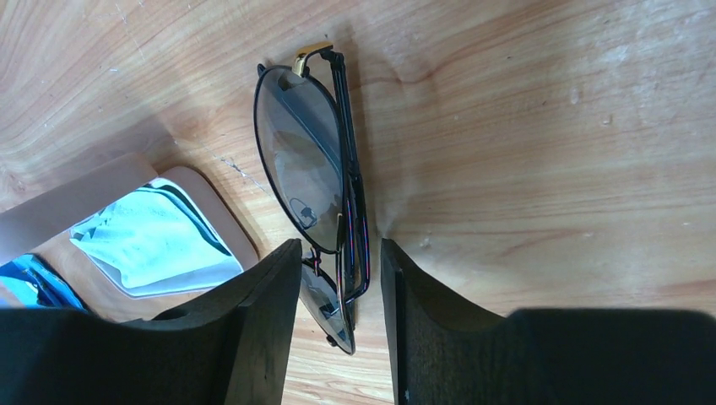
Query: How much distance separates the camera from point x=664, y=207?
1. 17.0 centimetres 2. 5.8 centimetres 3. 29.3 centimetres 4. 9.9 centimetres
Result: 4
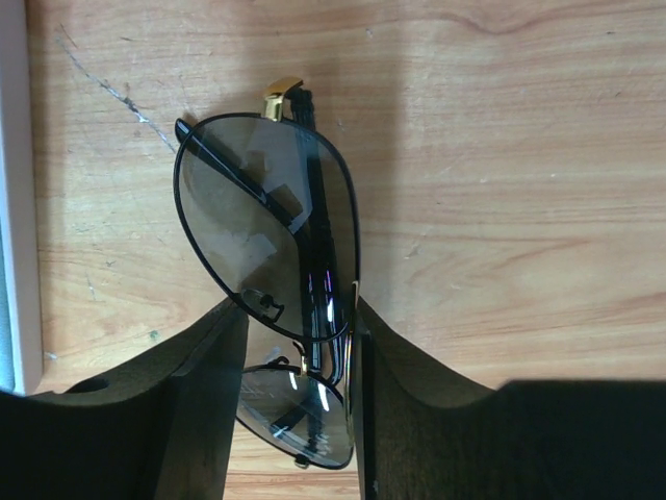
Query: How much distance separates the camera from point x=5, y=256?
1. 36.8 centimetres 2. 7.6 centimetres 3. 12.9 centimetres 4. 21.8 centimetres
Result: 3
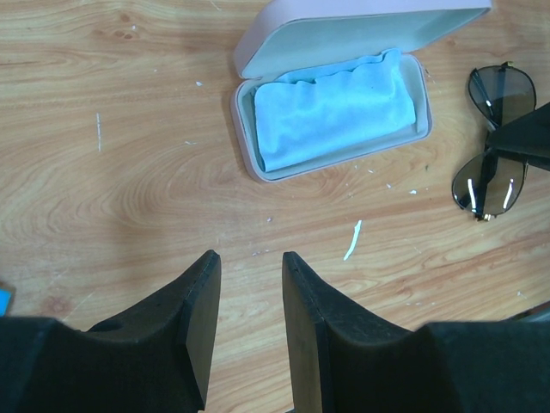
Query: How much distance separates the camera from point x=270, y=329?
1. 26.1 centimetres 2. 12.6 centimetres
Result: 1
